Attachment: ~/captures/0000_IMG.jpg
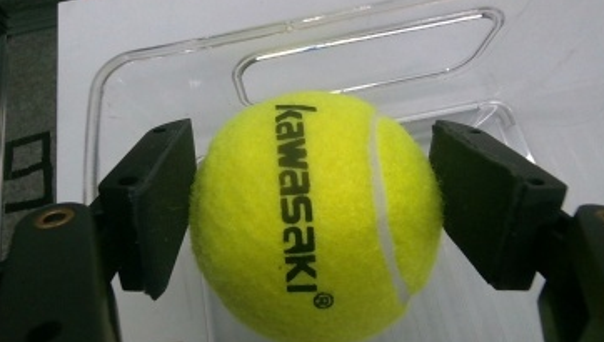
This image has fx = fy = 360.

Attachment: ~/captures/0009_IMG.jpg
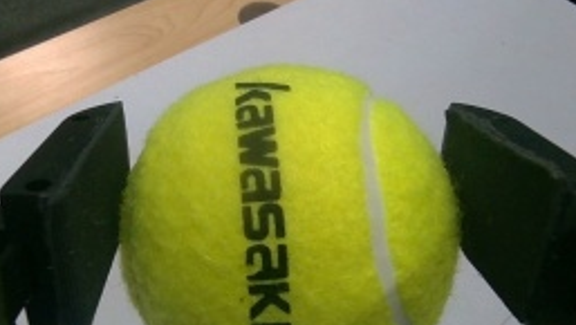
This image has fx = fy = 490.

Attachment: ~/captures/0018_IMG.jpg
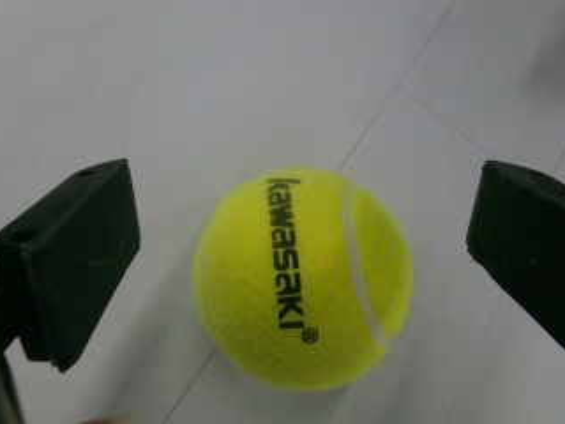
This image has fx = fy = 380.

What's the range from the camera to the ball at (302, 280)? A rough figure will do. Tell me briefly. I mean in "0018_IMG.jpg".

Roughly 9 centimeters from the viewpoint.

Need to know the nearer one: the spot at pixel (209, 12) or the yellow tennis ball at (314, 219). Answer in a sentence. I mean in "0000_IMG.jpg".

The yellow tennis ball at (314, 219) is nearer the lens.

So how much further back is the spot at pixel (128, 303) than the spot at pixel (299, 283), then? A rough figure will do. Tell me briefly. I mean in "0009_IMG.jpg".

Estimated 20 centimeters.

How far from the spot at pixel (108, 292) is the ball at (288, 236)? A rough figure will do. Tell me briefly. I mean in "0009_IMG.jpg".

Just about 24 centimeters.

